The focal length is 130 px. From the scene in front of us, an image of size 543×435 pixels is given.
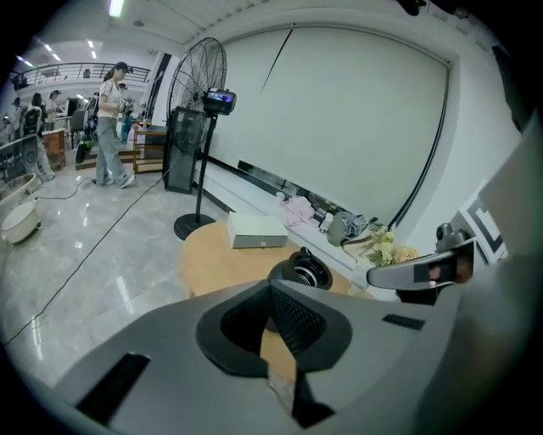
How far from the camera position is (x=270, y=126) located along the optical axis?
1.13 m

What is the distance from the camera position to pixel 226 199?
1.45 meters

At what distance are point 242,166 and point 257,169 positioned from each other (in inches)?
7.68

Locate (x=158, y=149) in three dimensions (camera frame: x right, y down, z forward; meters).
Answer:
(-1.966, -1.261, 1.653)

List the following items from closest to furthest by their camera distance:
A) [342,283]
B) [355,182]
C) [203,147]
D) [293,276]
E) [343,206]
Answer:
1. [293,276]
2. [342,283]
3. [355,182]
4. [343,206]
5. [203,147]

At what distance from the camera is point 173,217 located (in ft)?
3.56

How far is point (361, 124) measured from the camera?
0.76 meters

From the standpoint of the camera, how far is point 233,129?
135.4cm

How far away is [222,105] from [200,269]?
88.8 cm

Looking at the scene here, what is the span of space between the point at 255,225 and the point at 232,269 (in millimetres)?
205

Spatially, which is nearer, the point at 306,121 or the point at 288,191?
the point at 306,121

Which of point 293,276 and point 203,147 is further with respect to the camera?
point 203,147

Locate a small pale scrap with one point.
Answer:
[282, 387]

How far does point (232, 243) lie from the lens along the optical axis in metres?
0.47

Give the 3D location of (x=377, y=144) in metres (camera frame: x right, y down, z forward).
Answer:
(0.863, -0.605, 0.753)

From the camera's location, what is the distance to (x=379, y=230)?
0.42 meters

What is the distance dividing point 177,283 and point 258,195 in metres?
1.04

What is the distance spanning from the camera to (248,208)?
51.67 inches
